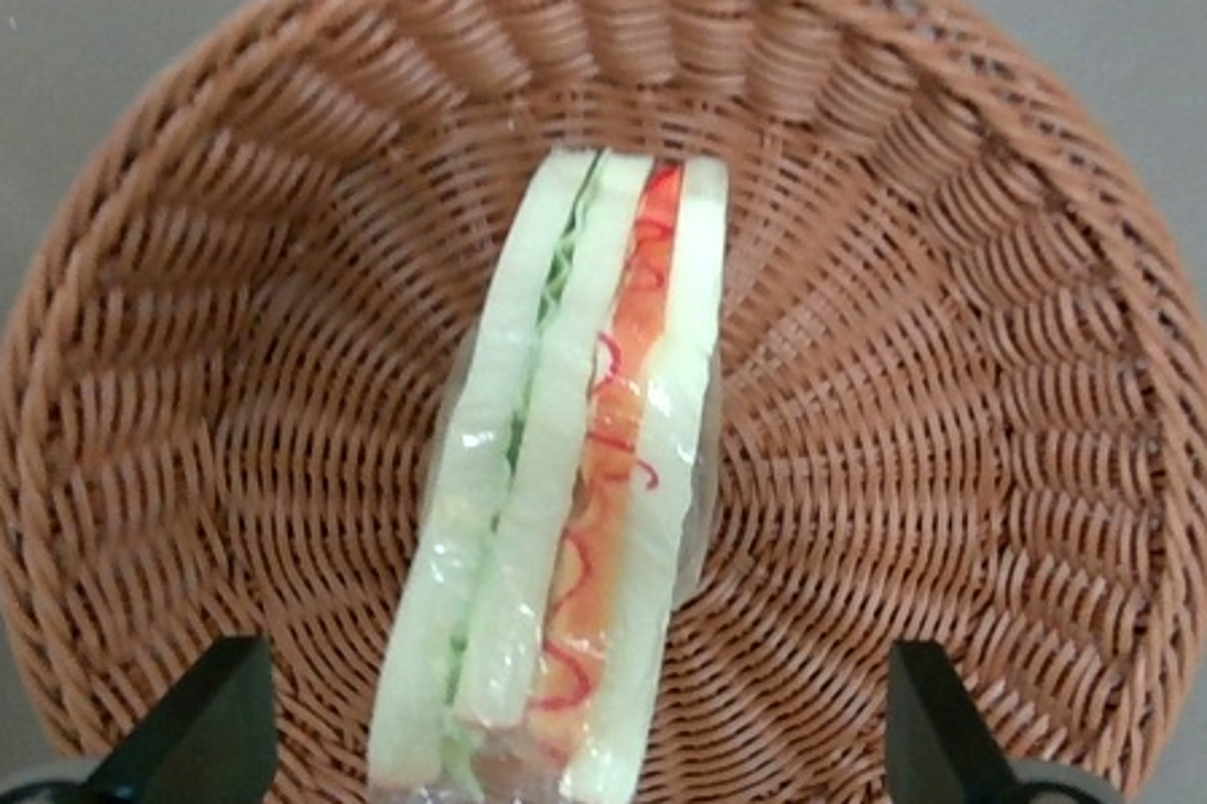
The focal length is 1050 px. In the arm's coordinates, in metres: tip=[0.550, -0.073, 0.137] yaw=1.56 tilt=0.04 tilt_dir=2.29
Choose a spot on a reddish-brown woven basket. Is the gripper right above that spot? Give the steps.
Reddish-brown woven basket: pixel (971, 423)
Going straight down, the gripper lands at: (593, 598)
Gap right in the image ≈ 0.101 m
Gap up in the image ≈ 0.006 m
Image right, in the arm's axes = (cos(yaw), sin(yaw)) = (cos(1.56), sin(1.56)) = (0.011, 1.000)
Image up, in the arm's axes = (-sin(yaw), cos(yaw)) = (-1.000, 0.011)
Move = gap right · image right + gap up · image up = 0.101 · (0.011, 1.000) + 0.006 · (-1.000, 0.011) = (-0.005, 0.101) m
Target = tip + move = (0.550, -0.073) + (-0.005, 0.101) = (0.545, 0.028) m
Length of the move = √((-0.005)² + 0.101²) = 0.101 m
Lined up (within 0.02 m)? 0.101 ≥ 0.02, so no
